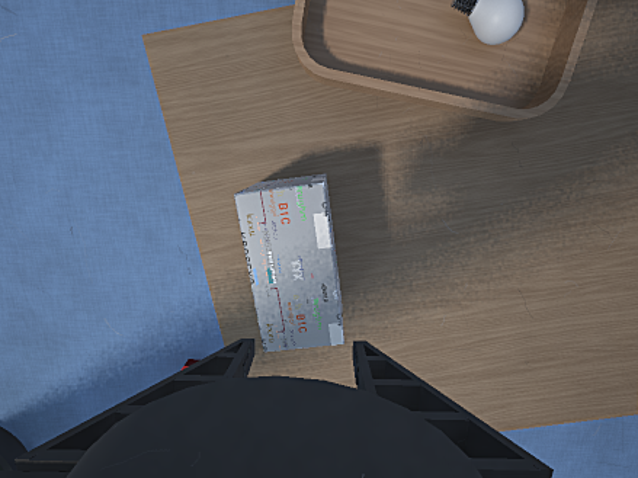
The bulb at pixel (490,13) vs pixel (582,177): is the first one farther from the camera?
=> no
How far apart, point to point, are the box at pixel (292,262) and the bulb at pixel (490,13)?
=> 17.4 cm
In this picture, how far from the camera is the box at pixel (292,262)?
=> 20.2 cm
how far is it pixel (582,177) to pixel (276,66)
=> 21.6 cm
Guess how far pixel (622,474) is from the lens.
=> 30.8 cm
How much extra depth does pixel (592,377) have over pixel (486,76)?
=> 5.0 cm
